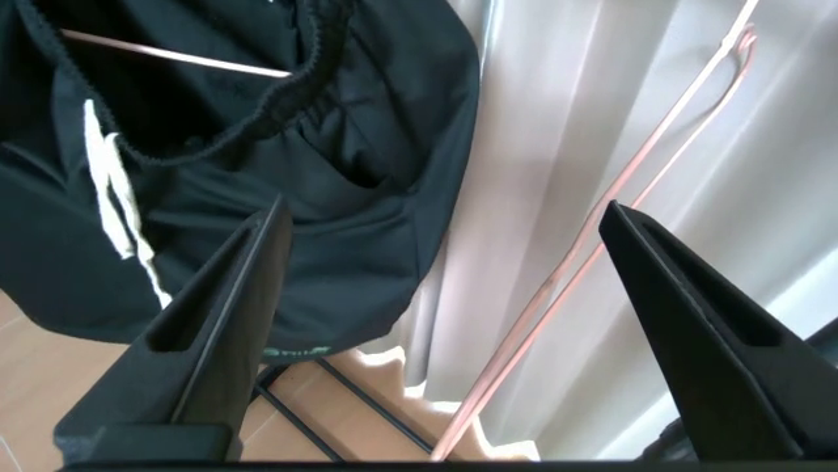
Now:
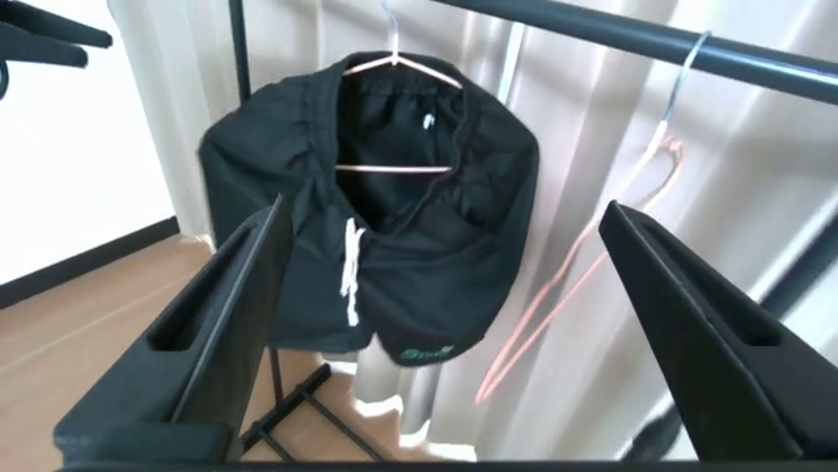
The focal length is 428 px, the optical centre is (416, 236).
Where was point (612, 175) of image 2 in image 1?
[643, 91]
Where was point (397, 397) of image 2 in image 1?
[399, 348]
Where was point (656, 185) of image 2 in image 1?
[709, 105]
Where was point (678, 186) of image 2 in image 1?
[735, 103]
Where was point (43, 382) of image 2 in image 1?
[36, 344]
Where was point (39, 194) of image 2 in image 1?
out of view
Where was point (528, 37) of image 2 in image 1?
out of view
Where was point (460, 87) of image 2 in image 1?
out of view
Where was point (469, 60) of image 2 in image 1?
out of view
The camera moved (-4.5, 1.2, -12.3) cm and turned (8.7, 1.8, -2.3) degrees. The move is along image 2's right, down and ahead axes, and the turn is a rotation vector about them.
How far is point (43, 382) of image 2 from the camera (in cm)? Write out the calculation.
Match in image 1: (36, 344)
Lens distortion: small
With the camera's turn undone = (36, 344) rotated by (-8.7, -1.8, 2.3) degrees = (-15, 404)
Parallax in x = -15 - 43 = -58 px
Pixels from centre = -15 - 416 = -431 px
Depth = (focal length * move right - pixels from centre * move ahead) / parallax = (428 * (-4.5) - (-431) * (-12.3)) / (-58) = (-1926 - 5301.3) / (-58) = -7227.3 / (-58) = 124.6 cm
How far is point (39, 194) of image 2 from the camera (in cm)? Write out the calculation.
Match in image 1: out of view, so can't triangulate
Depth: about 132.8 cm
